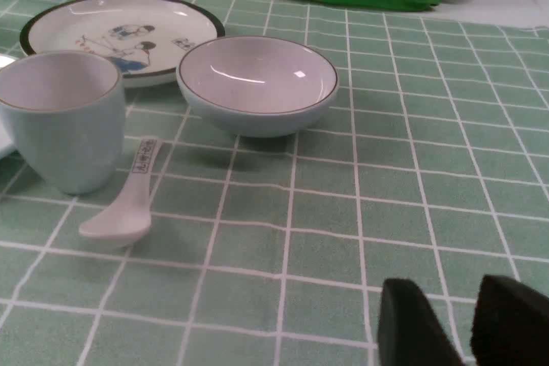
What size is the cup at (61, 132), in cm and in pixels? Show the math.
Real size ≈ 9.2 cm
Endpoints: (52, 52), (69, 193)
Size in the image = √((69 − 52)² + (193 − 52)²) = 142 px
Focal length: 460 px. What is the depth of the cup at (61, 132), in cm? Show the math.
Depth = focal length × real size ÷ size in the image = 460 × 9.2 ÷ 142 = 29.8 cm
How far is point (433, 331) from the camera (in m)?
0.088
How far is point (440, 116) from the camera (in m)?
0.422
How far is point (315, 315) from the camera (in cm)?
25.8
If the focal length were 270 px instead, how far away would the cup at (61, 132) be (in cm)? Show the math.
Depth = focal length × real size ÷ size in the image = 270 × 9.2 ÷ 142 = 17.5 cm
